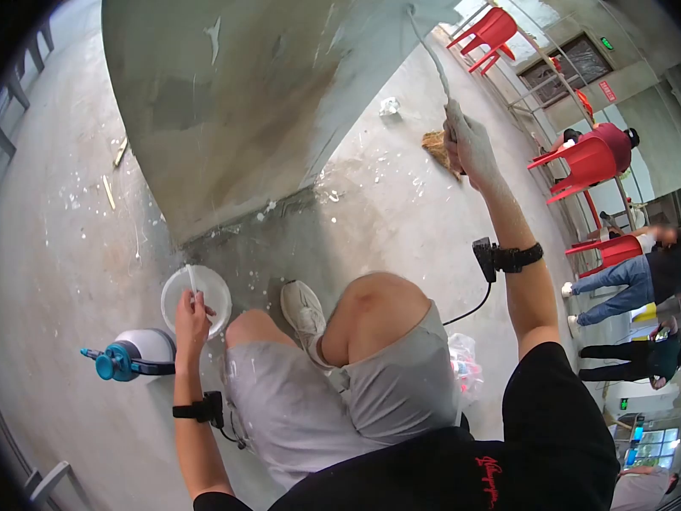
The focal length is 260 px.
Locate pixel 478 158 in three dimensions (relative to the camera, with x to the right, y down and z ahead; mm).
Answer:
(183, -133, 299)

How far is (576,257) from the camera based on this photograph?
6.575 ft

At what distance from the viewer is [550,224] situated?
1835 mm

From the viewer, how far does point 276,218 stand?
824 millimetres

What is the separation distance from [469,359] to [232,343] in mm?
901

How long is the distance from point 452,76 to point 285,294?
7.878 ft

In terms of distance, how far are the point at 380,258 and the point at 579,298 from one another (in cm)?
269.0

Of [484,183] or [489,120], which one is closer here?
[484,183]

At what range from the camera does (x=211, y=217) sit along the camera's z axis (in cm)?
64.3

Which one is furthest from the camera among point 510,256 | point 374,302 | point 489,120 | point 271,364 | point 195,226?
point 489,120

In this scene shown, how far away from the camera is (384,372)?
27.8cm

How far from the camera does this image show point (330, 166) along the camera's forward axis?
963 millimetres

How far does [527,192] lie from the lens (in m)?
1.772

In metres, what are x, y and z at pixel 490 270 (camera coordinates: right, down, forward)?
(0.238, 0.021, 0.367)

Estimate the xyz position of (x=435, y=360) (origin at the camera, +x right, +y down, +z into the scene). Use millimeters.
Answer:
(113, 127, 282)

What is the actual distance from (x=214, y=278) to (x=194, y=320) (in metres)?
0.218

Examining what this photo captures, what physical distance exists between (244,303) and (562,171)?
372.4cm

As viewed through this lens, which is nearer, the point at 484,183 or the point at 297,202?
the point at 484,183

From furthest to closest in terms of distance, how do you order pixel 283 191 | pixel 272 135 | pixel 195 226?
pixel 283 191
pixel 195 226
pixel 272 135

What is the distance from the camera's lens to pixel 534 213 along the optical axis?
1.756m

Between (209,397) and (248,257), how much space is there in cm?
45.1

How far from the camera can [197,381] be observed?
1.167 ft

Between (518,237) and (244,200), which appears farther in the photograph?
(244,200)
